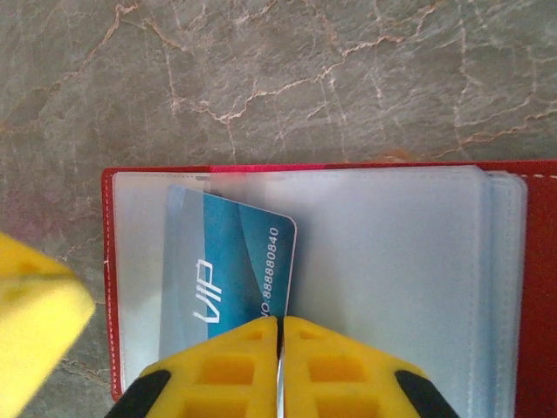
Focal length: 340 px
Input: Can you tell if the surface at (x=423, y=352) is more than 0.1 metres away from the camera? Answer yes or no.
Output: no
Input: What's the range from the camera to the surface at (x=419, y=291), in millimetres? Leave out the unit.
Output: 81
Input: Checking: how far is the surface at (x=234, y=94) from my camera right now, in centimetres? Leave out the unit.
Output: 11
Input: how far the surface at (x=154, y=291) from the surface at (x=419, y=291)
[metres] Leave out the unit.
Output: 0.10
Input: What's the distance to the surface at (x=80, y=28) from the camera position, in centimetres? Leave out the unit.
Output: 16
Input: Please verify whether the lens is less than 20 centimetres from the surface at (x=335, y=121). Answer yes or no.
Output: yes
